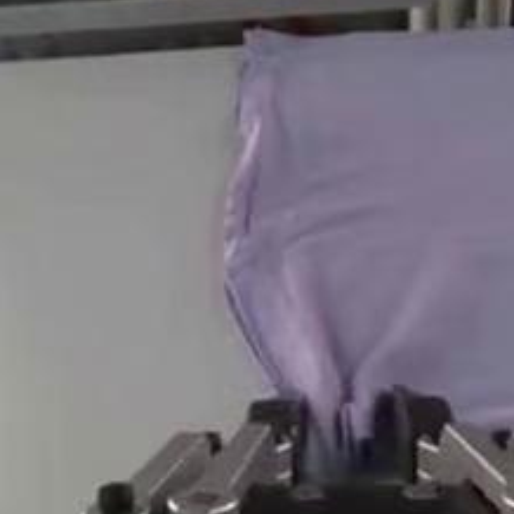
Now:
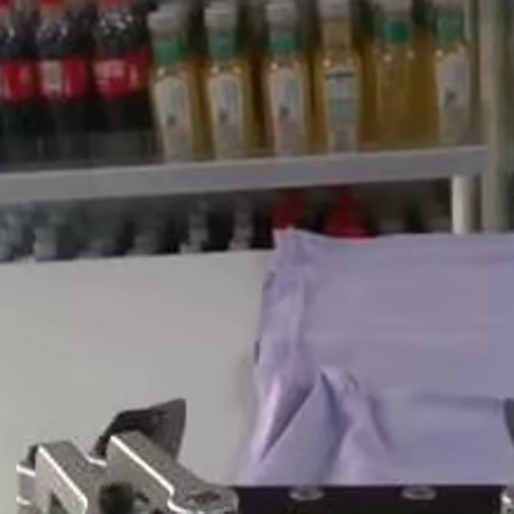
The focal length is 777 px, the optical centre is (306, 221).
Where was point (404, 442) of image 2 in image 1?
[350, 160]
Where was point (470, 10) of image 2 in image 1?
out of view
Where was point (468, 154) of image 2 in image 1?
out of view
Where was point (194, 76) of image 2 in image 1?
out of view
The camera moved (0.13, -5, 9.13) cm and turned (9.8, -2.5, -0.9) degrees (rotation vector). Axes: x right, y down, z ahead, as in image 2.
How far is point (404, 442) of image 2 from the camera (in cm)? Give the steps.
Match in image 1: (350, 160)
Lens distortion: small
With the camera's turn undone = (350, 160) rotated by (-9.8, 2.5, 0.9) degrees = (384, 294)
Shift in y = 294 - 442 = -148 px
Pixels from centre = 294 - 221 = 73 px
Depth = (focal length * move down - pixels from centre * move ahead) / shift = (777 * (-5) - 73 * 9.13) / (-148) = (-3885 - 666.49) / (-148) = -4551.49 / (-148) = 30.8 cm
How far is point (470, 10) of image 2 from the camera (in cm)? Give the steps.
Match in image 1: out of view, so can't triangulate
Depth: about 100.8 cm
